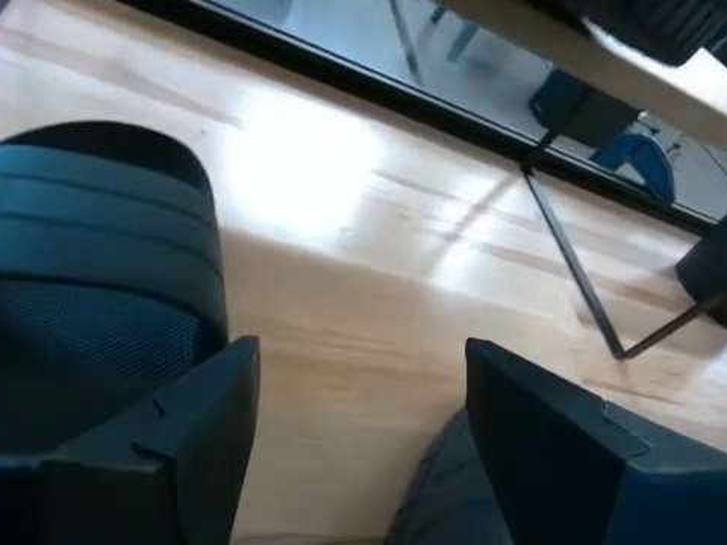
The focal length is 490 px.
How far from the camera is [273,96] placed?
1.214ft

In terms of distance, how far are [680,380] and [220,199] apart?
369 millimetres

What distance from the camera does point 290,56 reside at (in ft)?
1.295

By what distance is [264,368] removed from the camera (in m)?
0.228

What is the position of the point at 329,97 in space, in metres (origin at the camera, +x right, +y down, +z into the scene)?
(-0.029, -0.146, 0.409)

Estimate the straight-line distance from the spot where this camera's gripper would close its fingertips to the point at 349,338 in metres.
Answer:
0.154

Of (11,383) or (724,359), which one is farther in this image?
(724,359)

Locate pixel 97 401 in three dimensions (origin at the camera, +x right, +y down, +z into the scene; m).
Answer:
(-0.082, 0.040, 0.144)

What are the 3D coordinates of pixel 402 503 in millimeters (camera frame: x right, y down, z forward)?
(17, 103, 218)

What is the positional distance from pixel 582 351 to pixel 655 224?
0.296 m

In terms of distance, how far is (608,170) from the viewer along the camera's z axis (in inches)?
20.99

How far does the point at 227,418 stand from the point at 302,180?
10.39 inches

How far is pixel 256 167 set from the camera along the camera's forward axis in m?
0.313

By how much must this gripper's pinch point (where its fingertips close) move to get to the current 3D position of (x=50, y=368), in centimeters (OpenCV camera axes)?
(-9.8, 1.0, 3.3)

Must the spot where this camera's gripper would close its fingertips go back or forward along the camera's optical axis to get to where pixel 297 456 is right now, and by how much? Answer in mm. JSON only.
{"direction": "forward", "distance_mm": 99}

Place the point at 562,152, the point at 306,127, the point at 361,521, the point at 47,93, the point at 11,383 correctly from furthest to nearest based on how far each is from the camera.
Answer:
the point at 562,152
the point at 306,127
the point at 47,93
the point at 361,521
the point at 11,383

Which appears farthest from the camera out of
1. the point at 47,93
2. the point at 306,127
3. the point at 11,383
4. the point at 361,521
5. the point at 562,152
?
the point at 562,152

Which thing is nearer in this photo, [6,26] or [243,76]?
[6,26]

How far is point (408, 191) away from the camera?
0.376 m

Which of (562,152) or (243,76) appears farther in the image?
(562,152)

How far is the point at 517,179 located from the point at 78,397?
0.424 m

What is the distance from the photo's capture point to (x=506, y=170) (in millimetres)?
476

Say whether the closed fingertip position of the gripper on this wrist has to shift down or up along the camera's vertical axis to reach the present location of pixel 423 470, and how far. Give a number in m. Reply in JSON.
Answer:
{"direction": "down", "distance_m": 0.074}

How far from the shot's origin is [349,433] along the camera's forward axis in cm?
22.7

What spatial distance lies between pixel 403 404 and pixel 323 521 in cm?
7.4

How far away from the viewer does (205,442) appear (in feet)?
0.218

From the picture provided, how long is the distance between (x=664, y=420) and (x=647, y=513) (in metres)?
0.347
